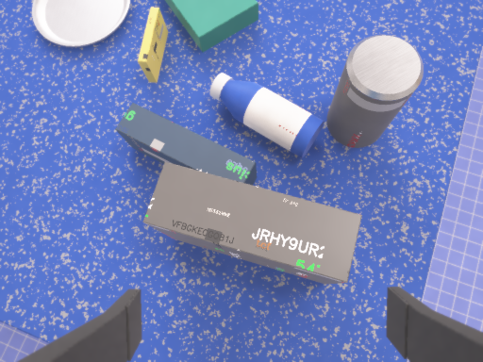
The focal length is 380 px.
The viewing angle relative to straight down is 16 deg.
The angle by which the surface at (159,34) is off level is 90 deg.
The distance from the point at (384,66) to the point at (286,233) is 17 centimeters.
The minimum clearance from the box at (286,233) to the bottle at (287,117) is 7 centimeters.
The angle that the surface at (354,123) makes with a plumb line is 0 deg.
